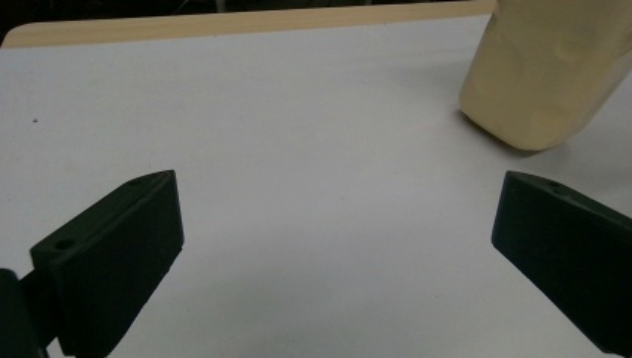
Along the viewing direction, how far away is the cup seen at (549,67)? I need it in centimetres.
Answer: Approx. 19.5 cm.
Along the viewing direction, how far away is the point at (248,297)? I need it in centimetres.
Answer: Approx. 16.6 cm.
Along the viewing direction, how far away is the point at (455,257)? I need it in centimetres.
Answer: Approx. 19.3 cm.
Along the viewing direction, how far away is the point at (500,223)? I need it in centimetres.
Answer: Approx. 9.3 cm.
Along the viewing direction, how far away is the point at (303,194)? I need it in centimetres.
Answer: Approx. 21.2 cm.
